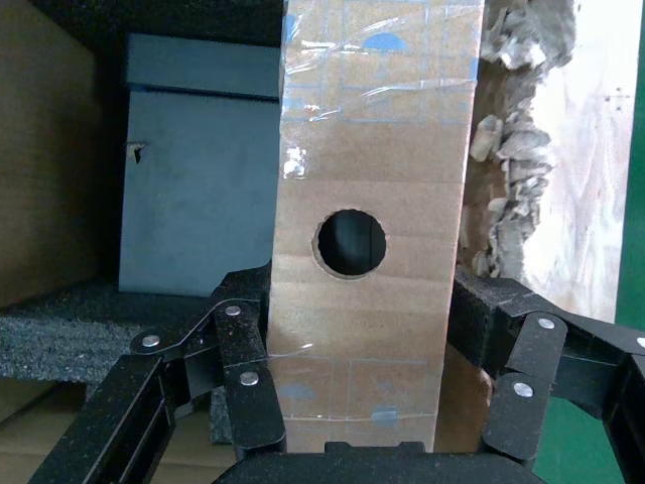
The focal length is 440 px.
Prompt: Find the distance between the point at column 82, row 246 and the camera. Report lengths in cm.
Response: Approximately 42.4 centimetres.

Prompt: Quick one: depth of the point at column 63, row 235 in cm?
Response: The depth is 39.3 centimetres.

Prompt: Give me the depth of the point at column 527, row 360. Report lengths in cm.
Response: Approximately 9.5 centimetres.

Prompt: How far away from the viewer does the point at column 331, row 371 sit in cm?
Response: I'd say 12.5 centimetres.

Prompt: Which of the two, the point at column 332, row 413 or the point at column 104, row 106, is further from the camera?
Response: The farther one is the point at column 104, row 106.

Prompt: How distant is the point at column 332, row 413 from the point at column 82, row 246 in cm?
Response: That's roughly 38.2 centimetres.

